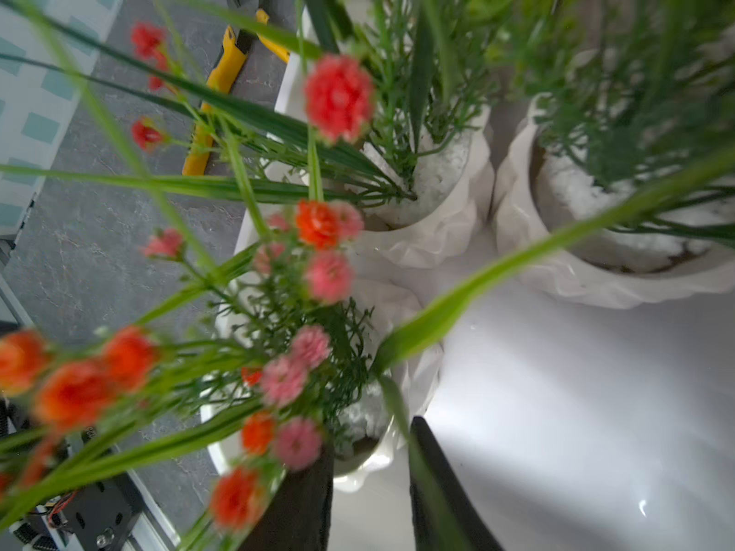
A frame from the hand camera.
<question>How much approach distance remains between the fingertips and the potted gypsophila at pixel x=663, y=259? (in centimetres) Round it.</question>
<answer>4</answer>
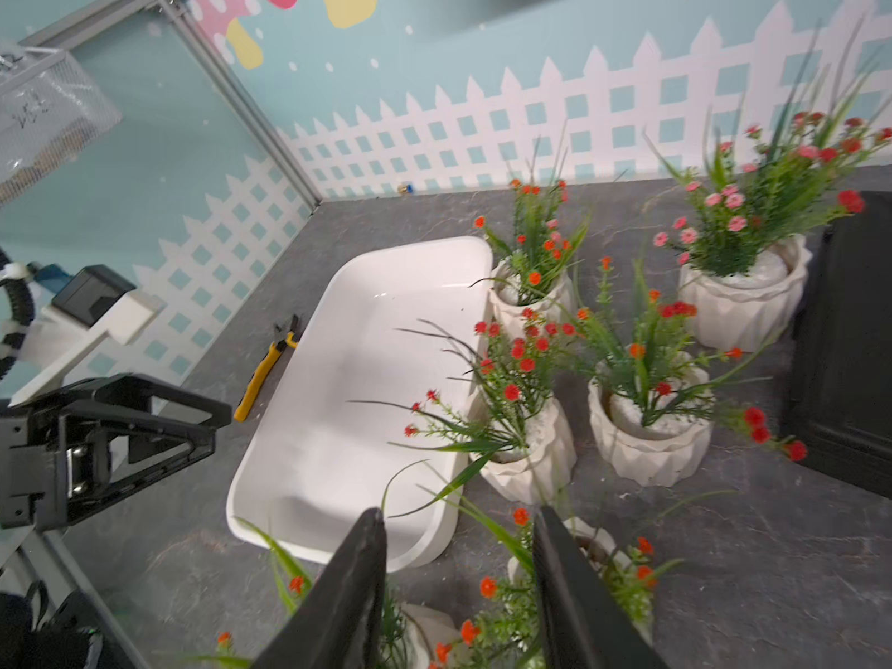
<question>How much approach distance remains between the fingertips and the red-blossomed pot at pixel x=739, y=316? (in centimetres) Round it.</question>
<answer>22</answer>
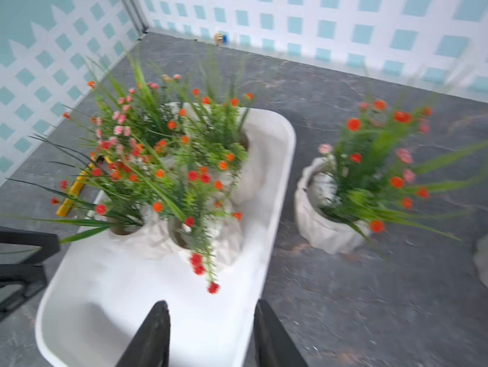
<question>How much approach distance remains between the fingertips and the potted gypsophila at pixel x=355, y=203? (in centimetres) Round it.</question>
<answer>12</answer>
